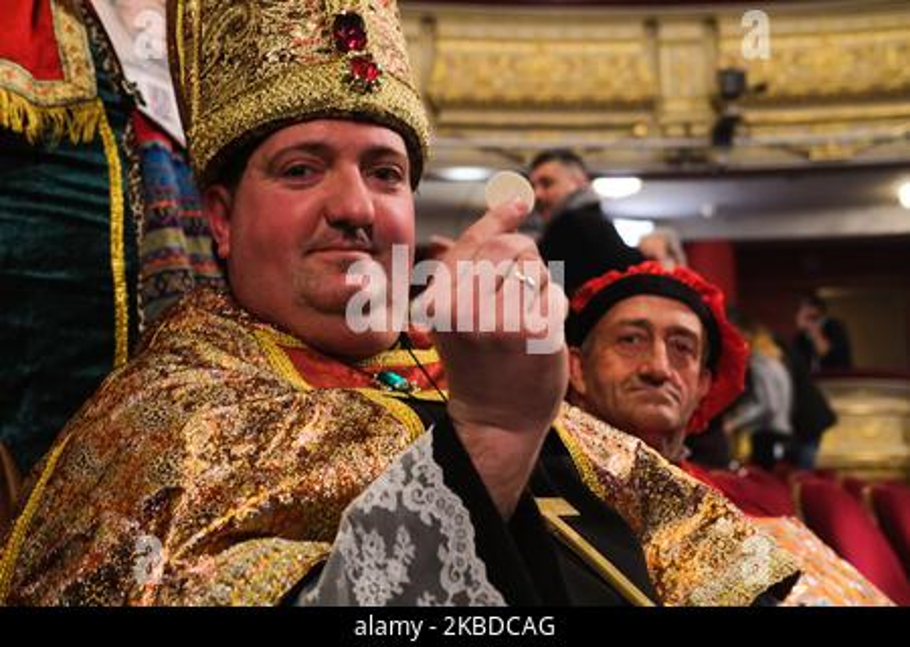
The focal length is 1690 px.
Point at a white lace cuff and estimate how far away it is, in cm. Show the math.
Location: (405, 542)
Edges: (300, 603), (464, 504)
Size in the image = sqrt((464 - 300)^2 + (603 - 504)^2) = 192 px
True size ≈ 16.4 cm
Depth = focal length * true size / size in the image = 1690 * 16.4 / 192 = 144.4 cm
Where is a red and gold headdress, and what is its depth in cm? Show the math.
Location: (680, 292)
Edges: (597, 278), (745, 373)
Size in the image = sqrt((745 - 597)^2 + (373 - 278)^2) = 176 px
True size ≈ 27.3 cm
Depth = focal length * true size / size in the image = 1690 * 27.3 / 176 = 262.1 cm
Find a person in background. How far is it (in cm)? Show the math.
Location: (676, 391)
Edges: (595, 278), (842, 601)
Size in the image = sqrt((842 - 595)^2 + (601 - 278)^2) = 407 px
True size ≈ 61.8 cm
Depth = focal length * true size / size in the image = 1690 * 61.8 / 407 = 256.6 cm
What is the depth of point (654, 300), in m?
2.582
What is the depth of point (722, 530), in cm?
180.7
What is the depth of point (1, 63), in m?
2.149
